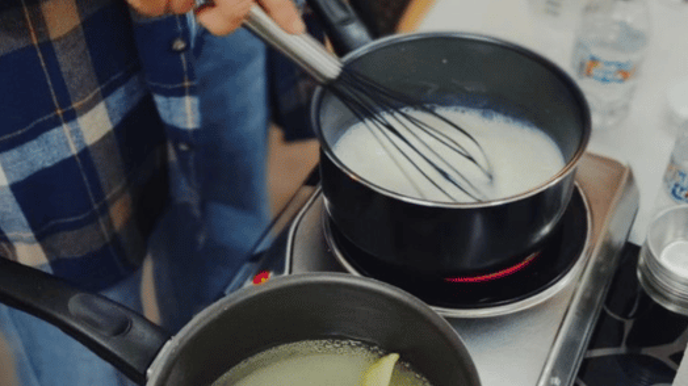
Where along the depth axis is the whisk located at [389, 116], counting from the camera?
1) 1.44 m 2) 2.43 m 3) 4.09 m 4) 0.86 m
4)
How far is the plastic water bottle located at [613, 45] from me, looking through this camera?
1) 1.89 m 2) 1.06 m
2)
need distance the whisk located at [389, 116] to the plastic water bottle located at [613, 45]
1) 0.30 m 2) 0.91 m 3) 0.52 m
1)
